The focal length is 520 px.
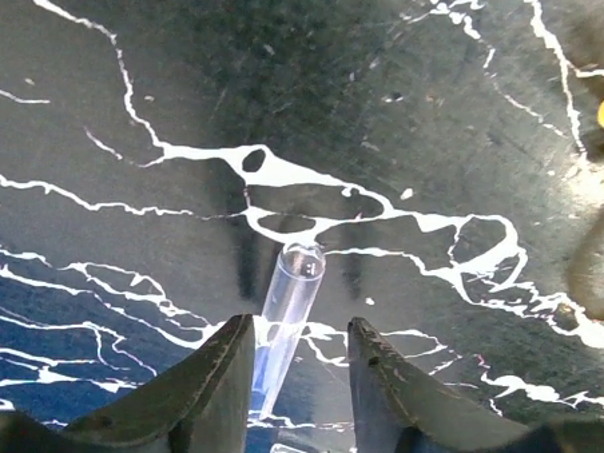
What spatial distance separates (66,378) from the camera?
17.9 cm

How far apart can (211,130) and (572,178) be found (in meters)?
0.085

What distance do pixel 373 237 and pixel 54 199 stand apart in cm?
8.0

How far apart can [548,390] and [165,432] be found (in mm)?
161

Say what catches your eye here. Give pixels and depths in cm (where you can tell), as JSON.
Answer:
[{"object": "clear test tube", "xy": [293, 278]}, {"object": "worktop", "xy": [412, 98], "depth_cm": 11.1}]

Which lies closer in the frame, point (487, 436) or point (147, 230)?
point (487, 436)

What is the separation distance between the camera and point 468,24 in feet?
0.333

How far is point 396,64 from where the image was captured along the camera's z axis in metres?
0.107

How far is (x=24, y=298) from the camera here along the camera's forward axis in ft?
0.499

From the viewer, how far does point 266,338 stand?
0.160 meters

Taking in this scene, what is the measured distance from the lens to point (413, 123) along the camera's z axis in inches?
4.53

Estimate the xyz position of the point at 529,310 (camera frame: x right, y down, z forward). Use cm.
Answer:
(6.9, 2.5, 15.5)

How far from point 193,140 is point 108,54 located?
0.079 ft

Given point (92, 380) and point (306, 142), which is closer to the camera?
point (306, 142)

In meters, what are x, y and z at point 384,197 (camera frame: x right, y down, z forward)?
(0.020, -0.007, 0.128)

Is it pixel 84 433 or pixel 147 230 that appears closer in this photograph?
pixel 84 433

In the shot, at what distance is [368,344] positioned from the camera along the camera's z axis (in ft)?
0.395

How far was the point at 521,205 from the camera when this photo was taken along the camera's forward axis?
0.129 meters
